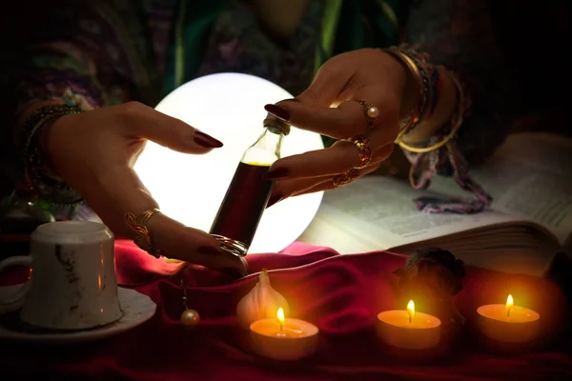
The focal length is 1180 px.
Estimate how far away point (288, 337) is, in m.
0.688
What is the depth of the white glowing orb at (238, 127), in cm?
78.9
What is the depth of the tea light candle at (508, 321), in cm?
72.4
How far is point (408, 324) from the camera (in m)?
0.708
